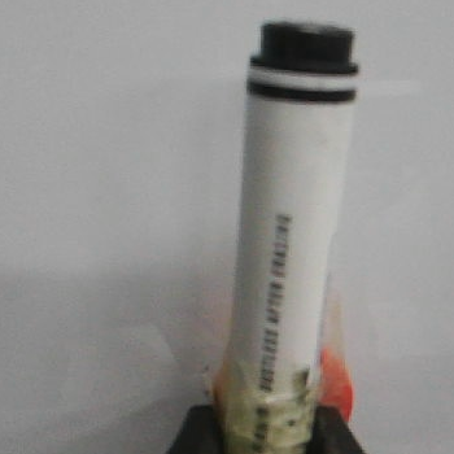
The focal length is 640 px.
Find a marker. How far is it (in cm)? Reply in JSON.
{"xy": [304, 70], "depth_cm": 7.6}
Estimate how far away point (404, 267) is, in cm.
15.5
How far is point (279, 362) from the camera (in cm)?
8.9
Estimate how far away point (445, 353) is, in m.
0.163
